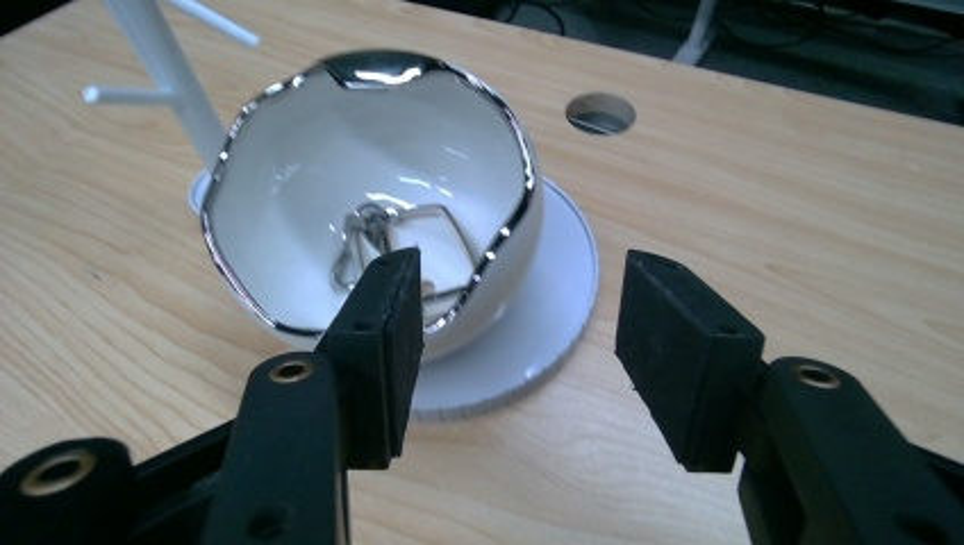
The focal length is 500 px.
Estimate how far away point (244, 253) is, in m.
0.200
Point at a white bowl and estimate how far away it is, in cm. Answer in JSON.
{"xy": [376, 162], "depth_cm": 25.1}
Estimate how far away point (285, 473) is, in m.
0.052
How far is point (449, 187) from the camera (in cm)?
24.9
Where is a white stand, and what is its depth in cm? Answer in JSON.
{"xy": [178, 94], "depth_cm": 24.7}
